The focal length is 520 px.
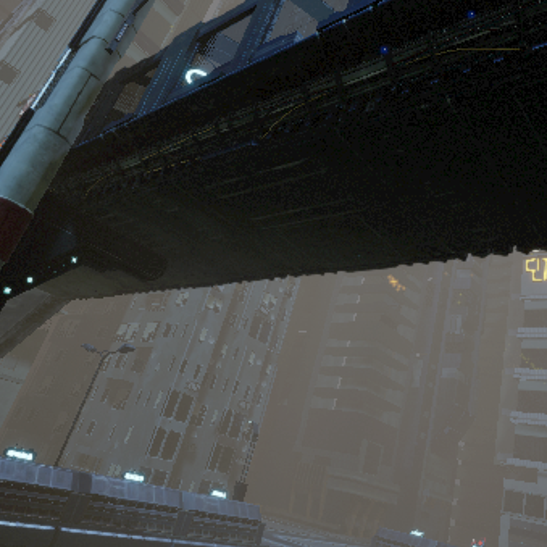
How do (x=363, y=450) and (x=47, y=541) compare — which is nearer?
(x=47, y=541)

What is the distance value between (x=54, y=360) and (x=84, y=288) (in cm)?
4216

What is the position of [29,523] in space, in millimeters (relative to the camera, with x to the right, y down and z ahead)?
(-9773, 10323, 24296)

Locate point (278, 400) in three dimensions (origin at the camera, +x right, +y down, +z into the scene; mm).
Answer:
(1214, 16646, 69988)

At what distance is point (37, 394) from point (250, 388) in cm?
2120

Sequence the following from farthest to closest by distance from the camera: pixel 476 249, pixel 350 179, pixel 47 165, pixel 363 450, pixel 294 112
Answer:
pixel 363 450, pixel 47 165, pixel 476 249, pixel 350 179, pixel 294 112

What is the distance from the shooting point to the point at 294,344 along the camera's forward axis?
72735 mm

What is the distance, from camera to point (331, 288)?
75399 mm

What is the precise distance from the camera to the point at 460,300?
243ft

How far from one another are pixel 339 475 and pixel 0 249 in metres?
56.4

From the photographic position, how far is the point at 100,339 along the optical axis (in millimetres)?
56915

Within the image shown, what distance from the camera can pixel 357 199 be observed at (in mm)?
9046

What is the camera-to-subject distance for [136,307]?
55018mm

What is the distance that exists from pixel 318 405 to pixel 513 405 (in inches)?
1097

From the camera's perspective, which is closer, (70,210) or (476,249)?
(476,249)

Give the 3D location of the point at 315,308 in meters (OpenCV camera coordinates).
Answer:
(6.36, 4.85, 73.03)

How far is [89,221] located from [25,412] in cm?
5025

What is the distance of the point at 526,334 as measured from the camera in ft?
227

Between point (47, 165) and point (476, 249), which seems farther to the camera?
point (47, 165)

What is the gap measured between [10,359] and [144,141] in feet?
120

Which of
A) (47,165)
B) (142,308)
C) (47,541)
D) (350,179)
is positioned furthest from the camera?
(142,308)

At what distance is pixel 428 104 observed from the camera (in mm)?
6412

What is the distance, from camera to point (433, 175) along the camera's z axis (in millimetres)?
7718
